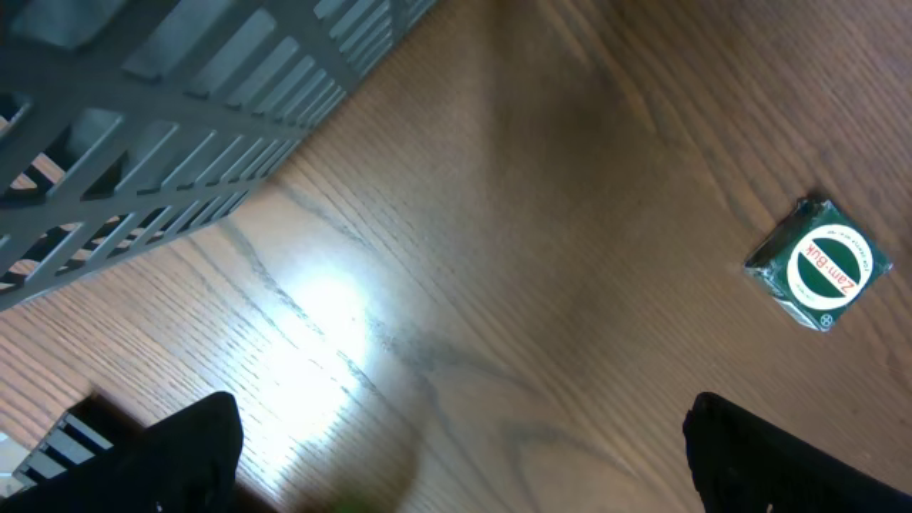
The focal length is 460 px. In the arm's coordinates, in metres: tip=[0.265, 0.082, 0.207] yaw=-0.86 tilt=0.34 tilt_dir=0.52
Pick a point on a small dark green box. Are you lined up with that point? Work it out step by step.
Small dark green box: at (815, 262)
Where the gripper would land: (436, 268)
Offset right in the picture ≈ 0.246 m
Offset up in the picture ≈ 0.008 m
Picture right, in the arm's axes = (cos(yaw), sin(yaw)) = (cos(-0.86), sin(-0.86)) = (0.652, -0.758)
Picture up, in the arm's axes = (-sin(yaw), cos(yaw)) = (0.758, 0.652)
Move = offset right · picture right + offset up · picture up = 0.246 · (0.652, -0.758) + 0.008 · (0.758, 0.652) = (0.166, -0.181) m
Target = tip + move = (0.265, 0.082) + (0.166, -0.181) = (0.431, -0.099) m
Length of the move = √(0.166² + (-0.181)²) = 0.246 m
Lined up (within 0.02 m)? 0.246 ≥ 0.02, so no
